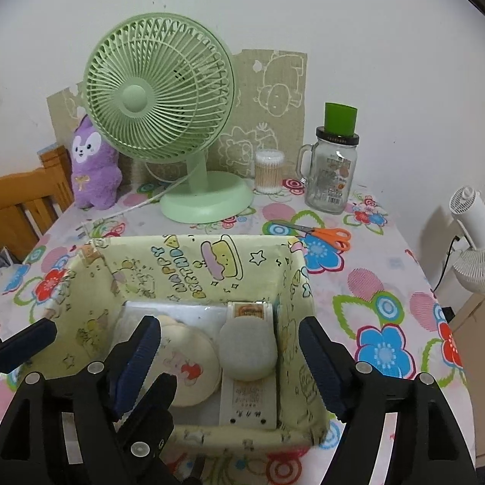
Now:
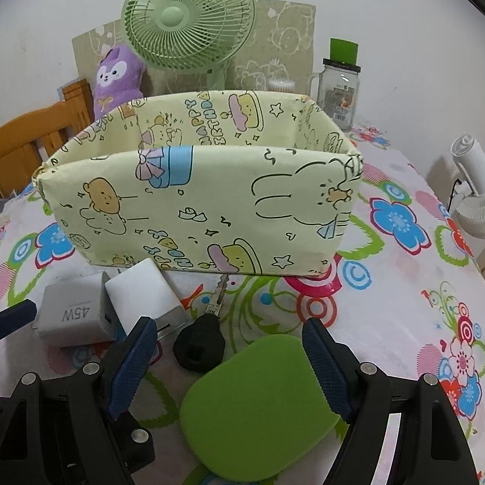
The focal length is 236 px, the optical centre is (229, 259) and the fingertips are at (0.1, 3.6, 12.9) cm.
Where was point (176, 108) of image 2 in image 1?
[143, 255]
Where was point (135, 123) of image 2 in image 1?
[102, 265]
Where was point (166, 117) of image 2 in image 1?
[134, 263]
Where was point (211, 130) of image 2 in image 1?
[185, 278]
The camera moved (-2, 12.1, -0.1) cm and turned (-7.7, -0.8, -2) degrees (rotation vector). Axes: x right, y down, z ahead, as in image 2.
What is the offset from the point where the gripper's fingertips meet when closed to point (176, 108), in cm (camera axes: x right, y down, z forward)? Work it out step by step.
Match in image 1: (143, 255)
Lens distortion: too large to triangulate
Depth: about 20.1 cm
Right of the camera: about -5.4 cm
Down from the camera: about -15.4 cm
Offset = (right, down, depth) - fingertips = (-5.4, -15.4, 20.1) - (0.1, 3.6, 12.9) = (-5.5, -19.0, 7.2) cm
Between the fingers? no
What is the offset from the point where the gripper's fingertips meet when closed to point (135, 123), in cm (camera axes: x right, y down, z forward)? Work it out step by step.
Match in image 1: (102, 265)
Lens distortion: too large to triangulate
Depth: about 21.1 cm
Right of the camera: about -10.2 cm
Down from the camera: about -14.8 cm
Offset = (right, down, depth) - fingertips = (-10.2, -14.8, 21.1) - (0.1, 3.6, 12.9) = (-10.3, -18.4, 8.2) cm
Between the fingers? no
